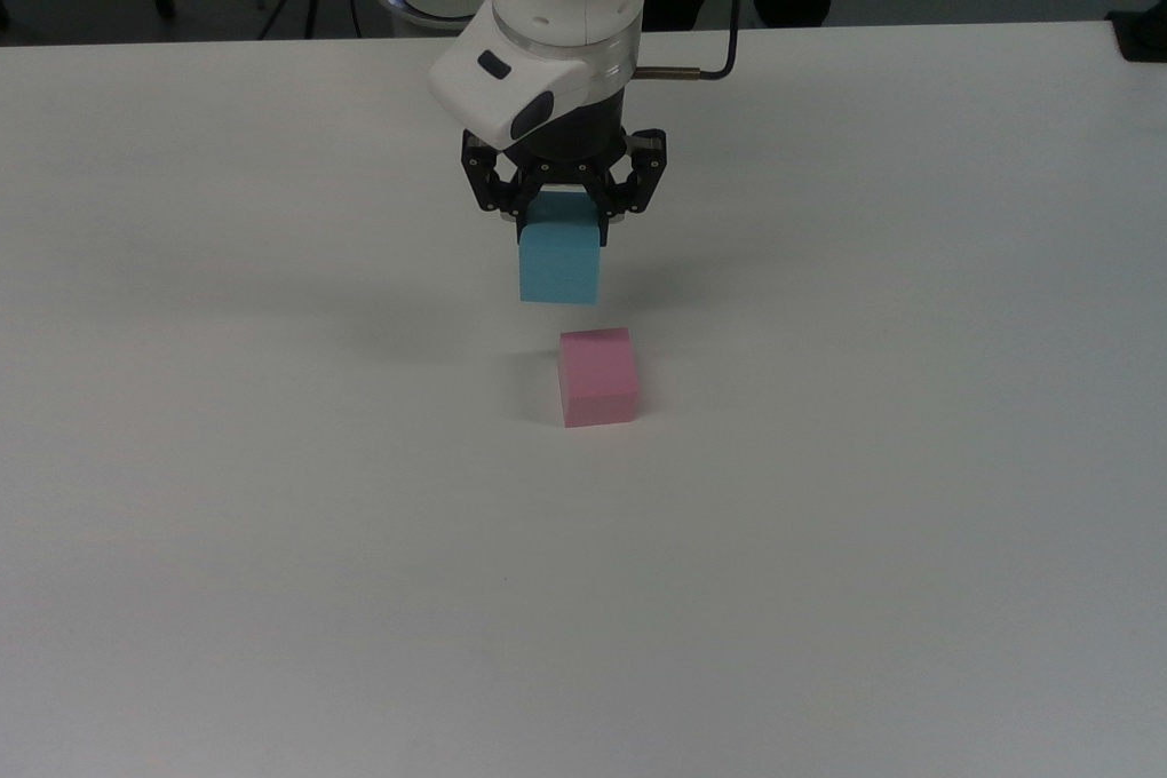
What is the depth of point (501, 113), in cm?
56.9
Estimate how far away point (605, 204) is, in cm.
73.2
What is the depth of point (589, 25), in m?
0.555
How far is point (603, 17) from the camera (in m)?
0.555
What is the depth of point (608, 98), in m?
0.622
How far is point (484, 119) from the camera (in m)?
0.572
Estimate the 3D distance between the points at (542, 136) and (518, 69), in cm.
7.2
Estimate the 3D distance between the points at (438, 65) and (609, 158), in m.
0.151
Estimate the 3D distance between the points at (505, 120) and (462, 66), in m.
0.044
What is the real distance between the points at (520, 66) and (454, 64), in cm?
3.9
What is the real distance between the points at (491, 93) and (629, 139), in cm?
14.8
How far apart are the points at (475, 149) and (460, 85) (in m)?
0.114
